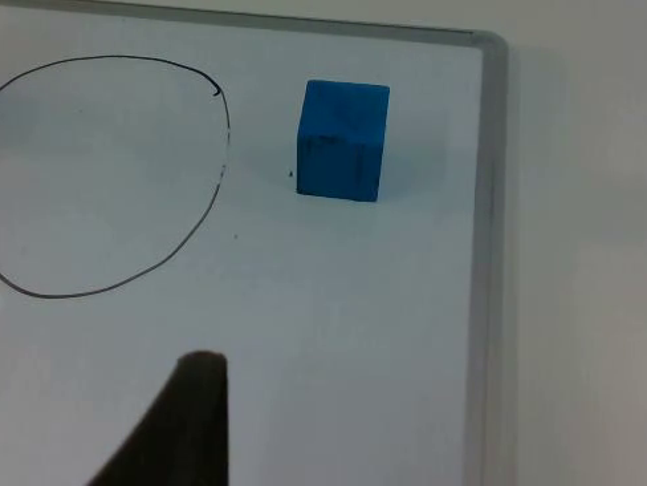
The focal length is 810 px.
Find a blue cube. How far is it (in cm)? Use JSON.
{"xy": [344, 114], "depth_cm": 45.2}
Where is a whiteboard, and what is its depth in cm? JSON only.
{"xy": [344, 307], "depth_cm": 43.1}
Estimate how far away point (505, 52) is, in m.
0.56
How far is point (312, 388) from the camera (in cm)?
40.2
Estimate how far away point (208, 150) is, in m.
0.51
